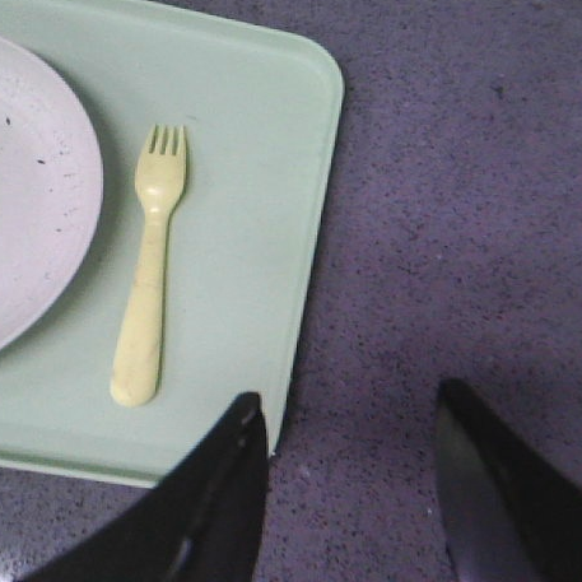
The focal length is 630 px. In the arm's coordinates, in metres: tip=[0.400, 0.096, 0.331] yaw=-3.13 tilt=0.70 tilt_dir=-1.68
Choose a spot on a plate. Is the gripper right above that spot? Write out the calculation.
Plate: at (22, 164)
Spot straight below the gripper: (318, 464)
Error right in the image ≈ -0.160 m
Error up in the image ≈ 0.156 m
Image right, in the arm's axes = (cos(yaw), sin(yaw)) = (cos(-3.13), sin(-3.13)) = (-1.000, -0.012)
Image up, in the arm's axes = (-sin(yaw), cos(yaw)) = (0.012, -1.000)
Move = error right × image right + error up × image up = -0.160 × (-1.000, -0.012) + 0.156 × (0.012, -1.000) = (0.162, -0.154) m
Goal = tip + move = (0.400, 0.096) + (0.162, -0.154) = (0.562, -0.058) m
Distance to move = √(0.162² + (-0.154)²) = 0.224 m
Lined up (within 0.02 m)? 0.224 ≥ 0.02, so no
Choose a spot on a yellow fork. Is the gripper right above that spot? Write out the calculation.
Yellow fork: at (161, 167)
Spot straight below the gripper: (318, 464)
Error right in the image ≈ -0.088 m
Error up in the image ≈ 0.158 m
Image right, in the arm's axes = (cos(yaw), sin(yaw)) = (cos(-3.13), sin(-3.13)) = (-1.000, -0.012)
Image up, in the arm's axes = (-sin(yaw), cos(yaw)) = (0.012, -1.000)
Move = error right × image right + error up × image up = -0.088 × (-1.000, -0.012) + 0.158 × (0.012, -1.000) = (0.090, -0.157) m
Goal = tip + move = (0.400, 0.096) + (0.090, -0.157) = (0.490, -0.061) m
Distance to move = √(0.090² + (-0.157)²) = 0.181 m
Lined up (within 0.02 m)? 0.181 ≥ 0.02, so no
